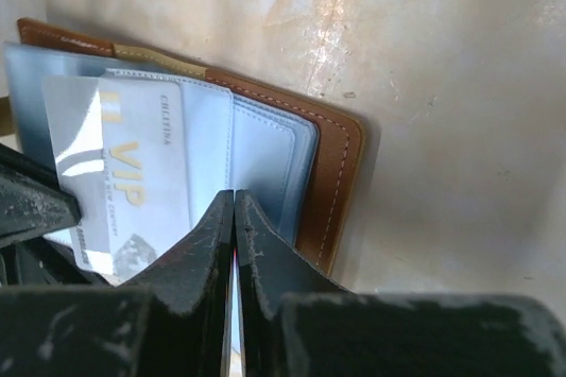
(1) What's the forward offset of the thin silvery rectangular credit card at pixel [115, 116] from the fingertips along the tool axis? Reply in plain English.
Solution: Around 3 cm forward.
(2) What left-right shift would put the TCP in line with the thin silvery rectangular credit card at pixel [115, 116]? Reply in plain English.
Solution: Roughly 4 cm left for the thin silvery rectangular credit card at pixel [115, 116].
